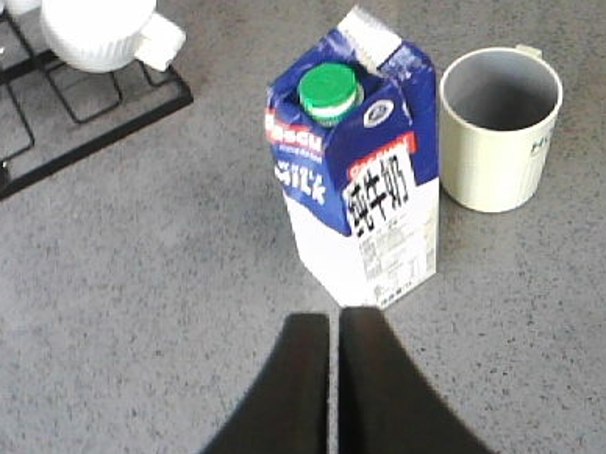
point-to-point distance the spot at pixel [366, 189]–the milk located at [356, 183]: 1.1cm
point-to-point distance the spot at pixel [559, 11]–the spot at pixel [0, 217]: 51.5cm
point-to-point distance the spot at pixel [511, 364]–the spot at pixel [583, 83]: 26.6cm
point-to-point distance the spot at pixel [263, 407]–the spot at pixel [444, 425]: 2.0cm
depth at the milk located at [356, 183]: 42.4cm
